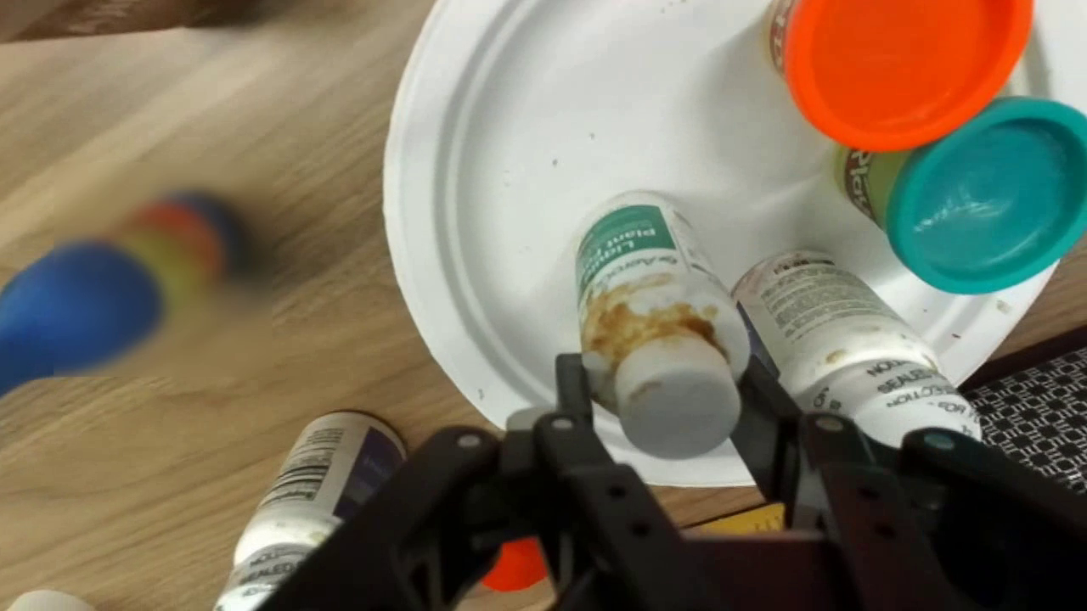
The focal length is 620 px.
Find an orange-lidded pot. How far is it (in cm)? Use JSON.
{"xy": [909, 67], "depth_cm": 14.4}
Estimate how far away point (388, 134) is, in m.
0.206
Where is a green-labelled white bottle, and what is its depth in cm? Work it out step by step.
Pixel: (636, 279)
Edge pixels: (582, 360), (729, 295)
Size in the image = √((729 − 582)² + (360 − 295)²) = 161 px
True size ≈ 3.9 cm
Depth = focal length × true size / size in the image = 620 × 3.9 / 161 = 15.0 cm
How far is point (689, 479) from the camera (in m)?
0.249
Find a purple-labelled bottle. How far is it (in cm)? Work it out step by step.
Pixel: (319, 484)
Edge pixels: (231, 568), (380, 419)
Size in the image = √((380 − 231)² + (568 − 419)²) = 211 px
True size ≈ 7.3 cm
Depth = focal length × true size / size in the image = 620 × 7.3 / 211 = 21.5 cm
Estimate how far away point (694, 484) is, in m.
0.250
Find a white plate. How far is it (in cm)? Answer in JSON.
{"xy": [509, 170], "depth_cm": 20.5}
